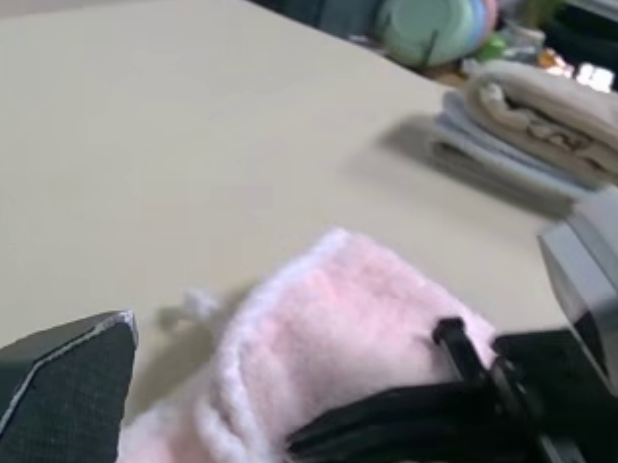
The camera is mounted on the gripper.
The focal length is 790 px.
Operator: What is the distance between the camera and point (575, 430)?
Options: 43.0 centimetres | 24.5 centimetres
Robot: 24.5 centimetres
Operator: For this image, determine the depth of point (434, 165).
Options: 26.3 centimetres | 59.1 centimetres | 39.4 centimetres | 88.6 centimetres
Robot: 59.1 centimetres
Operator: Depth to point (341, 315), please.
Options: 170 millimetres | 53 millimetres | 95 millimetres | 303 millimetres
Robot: 303 millimetres
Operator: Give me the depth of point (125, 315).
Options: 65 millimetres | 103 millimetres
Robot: 103 millimetres
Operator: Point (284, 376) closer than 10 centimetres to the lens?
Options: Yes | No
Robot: No
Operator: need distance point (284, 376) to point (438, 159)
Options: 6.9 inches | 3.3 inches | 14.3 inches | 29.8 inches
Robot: 14.3 inches
